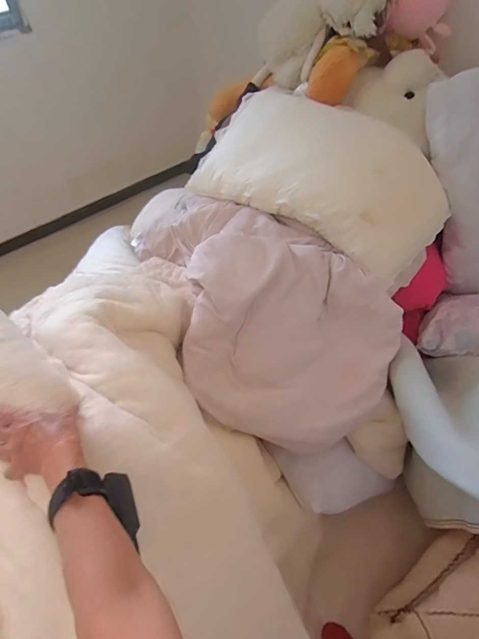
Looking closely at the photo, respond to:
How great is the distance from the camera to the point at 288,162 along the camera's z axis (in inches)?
35.60

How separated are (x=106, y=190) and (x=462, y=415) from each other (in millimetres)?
2084

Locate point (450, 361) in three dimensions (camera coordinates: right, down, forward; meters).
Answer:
(0.521, 0.104, 0.926)

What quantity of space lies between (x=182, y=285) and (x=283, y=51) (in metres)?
0.767

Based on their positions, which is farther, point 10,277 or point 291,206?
point 10,277

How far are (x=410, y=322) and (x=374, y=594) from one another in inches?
27.71

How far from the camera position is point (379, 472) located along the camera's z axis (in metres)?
0.867

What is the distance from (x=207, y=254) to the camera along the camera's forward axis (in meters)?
0.814

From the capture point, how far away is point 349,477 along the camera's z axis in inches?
34.53

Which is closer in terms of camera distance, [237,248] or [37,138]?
[237,248]

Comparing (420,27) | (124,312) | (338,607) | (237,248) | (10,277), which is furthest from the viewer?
(10,277)

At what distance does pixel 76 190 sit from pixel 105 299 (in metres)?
1.704

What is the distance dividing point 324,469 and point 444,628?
1.092 feet

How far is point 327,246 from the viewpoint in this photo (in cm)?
91.1

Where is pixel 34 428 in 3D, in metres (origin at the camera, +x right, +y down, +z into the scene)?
(-0.241, 0.129, 0.442)

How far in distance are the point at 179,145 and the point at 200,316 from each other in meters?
1.588

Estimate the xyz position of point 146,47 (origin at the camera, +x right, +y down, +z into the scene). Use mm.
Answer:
(-426, -1248, 1721)

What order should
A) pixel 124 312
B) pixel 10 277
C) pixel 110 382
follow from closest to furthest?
pixel 110 382
pixel 124 312
pixel 10 277

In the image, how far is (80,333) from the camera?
63.5 centimetres

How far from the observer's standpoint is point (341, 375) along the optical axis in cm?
84.6

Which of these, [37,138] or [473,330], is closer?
[473,330]

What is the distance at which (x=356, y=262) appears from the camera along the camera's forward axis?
2.857 feet

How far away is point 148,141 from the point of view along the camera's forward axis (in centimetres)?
204.4
